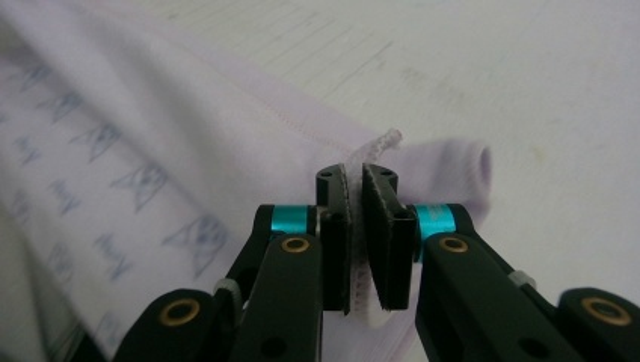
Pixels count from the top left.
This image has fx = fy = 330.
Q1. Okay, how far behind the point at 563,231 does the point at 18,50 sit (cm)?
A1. 9.4

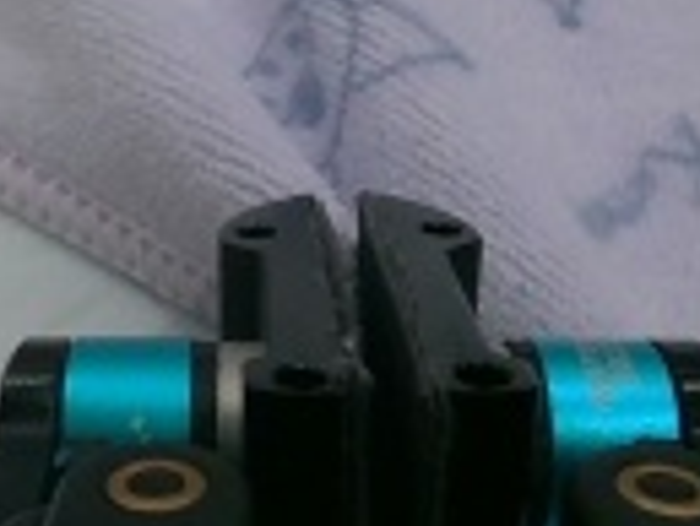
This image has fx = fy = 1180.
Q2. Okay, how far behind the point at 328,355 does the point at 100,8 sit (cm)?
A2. 4.4

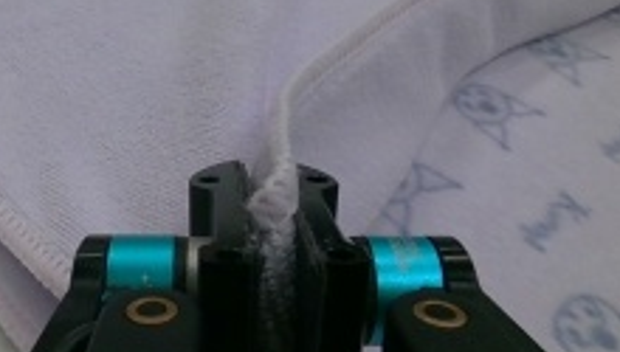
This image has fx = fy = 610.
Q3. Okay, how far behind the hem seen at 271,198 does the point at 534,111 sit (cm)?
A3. 12.6

